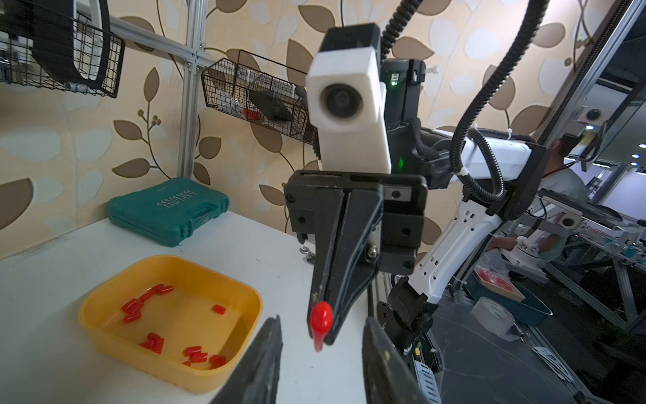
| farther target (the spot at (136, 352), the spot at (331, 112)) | The spot at (136, 352). |
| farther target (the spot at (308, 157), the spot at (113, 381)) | The spot at (308, 157). |
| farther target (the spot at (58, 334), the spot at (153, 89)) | The spot at (153, 89). |
